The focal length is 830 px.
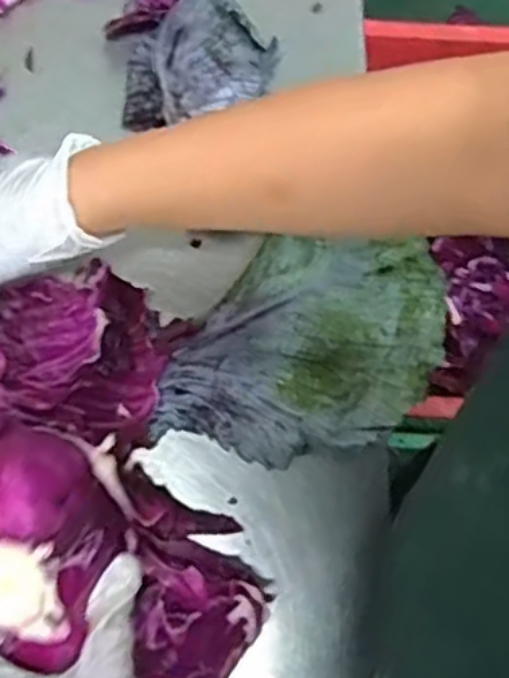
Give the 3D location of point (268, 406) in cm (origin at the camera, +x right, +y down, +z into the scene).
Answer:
(0.7, 4.1, 54.8)

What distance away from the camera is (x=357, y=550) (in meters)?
0.549

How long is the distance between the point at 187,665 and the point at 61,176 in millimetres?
279

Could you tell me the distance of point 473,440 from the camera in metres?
0.312

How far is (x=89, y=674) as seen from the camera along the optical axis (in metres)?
0.398

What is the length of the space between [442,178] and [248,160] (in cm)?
8.7

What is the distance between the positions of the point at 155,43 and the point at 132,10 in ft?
0.207

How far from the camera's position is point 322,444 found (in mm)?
551

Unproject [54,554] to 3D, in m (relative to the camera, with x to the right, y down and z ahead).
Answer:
(-0.096, 0.101, 0.403)

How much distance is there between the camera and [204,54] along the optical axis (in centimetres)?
54.5

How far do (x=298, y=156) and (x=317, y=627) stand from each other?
0.301 metres

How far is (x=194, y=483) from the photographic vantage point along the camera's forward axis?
1.779 feet

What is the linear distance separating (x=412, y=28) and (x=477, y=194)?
1.883 feet

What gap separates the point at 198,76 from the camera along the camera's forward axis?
0.541m

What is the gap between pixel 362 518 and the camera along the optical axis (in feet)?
1.807

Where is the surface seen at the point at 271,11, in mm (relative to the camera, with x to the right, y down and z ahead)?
(14, -251, 611)

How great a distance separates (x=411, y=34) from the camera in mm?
884

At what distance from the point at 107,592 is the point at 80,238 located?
17.8cm
